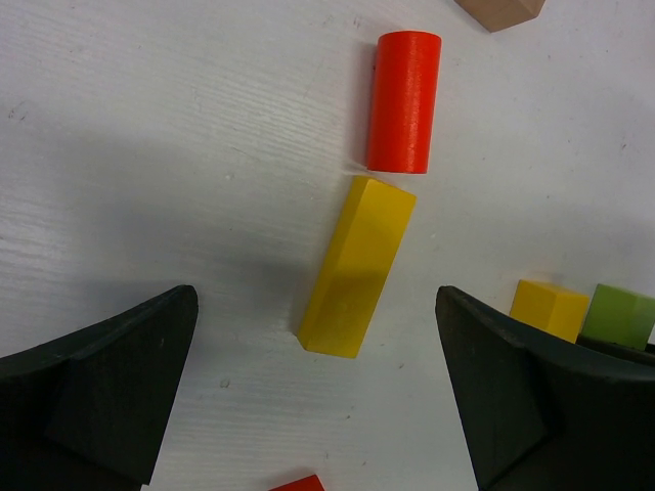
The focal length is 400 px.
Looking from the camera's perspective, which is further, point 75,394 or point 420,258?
point 420,258

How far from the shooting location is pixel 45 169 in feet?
0.413

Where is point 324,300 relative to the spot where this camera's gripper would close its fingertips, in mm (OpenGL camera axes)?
(4, 4, -14)

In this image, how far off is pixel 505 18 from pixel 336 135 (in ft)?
0.282

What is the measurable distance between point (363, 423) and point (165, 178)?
14.7 centimetres

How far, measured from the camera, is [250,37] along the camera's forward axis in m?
0.140

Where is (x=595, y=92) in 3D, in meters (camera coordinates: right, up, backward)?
(0.137, 0.082, -0.207)

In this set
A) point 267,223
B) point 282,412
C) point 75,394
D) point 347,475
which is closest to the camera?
point 75,394

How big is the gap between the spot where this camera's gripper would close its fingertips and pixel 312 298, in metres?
0.022

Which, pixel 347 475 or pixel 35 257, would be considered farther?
pixel 347 475

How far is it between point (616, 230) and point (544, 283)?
6.5 centimetres

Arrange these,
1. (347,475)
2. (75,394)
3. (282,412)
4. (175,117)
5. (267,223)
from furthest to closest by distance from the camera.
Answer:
(347,475), (282,412), (267,223), (175,117), (75,394)

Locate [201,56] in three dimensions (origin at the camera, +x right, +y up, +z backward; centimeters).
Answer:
(-4.5, 6.6, -13.5)

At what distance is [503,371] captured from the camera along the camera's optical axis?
0.307 ft

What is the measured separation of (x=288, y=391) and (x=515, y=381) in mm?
114

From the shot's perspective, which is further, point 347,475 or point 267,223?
point 347,475

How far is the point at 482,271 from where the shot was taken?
0.205 m

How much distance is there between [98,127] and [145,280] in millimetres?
54

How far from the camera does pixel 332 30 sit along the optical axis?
0.491 feet

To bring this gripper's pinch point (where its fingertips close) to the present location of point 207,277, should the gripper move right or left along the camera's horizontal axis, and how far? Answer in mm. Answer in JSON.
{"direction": "left", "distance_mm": 41}

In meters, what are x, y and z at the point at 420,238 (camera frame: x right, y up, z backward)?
(0.040, 0.005, -0.186)

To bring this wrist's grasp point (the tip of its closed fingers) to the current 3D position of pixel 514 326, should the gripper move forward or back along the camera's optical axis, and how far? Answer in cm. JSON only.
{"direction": "back", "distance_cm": 4.8}

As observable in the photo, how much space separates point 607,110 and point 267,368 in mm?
221

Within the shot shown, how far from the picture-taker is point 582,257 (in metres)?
0.233

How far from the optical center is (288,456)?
0.610 ft

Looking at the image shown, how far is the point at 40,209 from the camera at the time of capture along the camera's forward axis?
12.8 centimetres

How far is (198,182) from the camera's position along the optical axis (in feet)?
0.473
